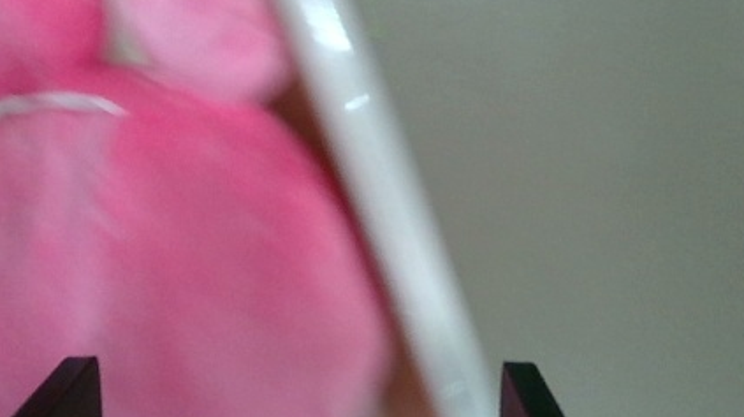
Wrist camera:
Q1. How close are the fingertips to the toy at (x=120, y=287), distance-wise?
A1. The gap is 7.3 centimeters.

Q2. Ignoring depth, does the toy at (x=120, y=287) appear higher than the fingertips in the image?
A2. Yes.

